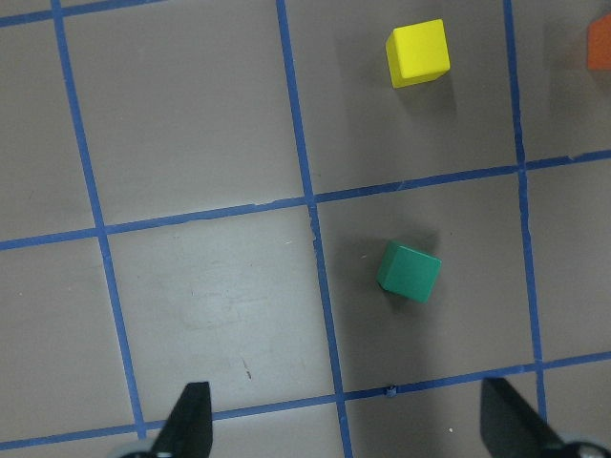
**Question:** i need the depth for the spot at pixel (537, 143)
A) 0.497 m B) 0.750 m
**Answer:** A

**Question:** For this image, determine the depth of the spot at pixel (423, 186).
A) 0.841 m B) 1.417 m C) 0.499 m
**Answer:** C

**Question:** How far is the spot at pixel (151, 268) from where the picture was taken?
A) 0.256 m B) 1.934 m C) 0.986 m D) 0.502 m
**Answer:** D

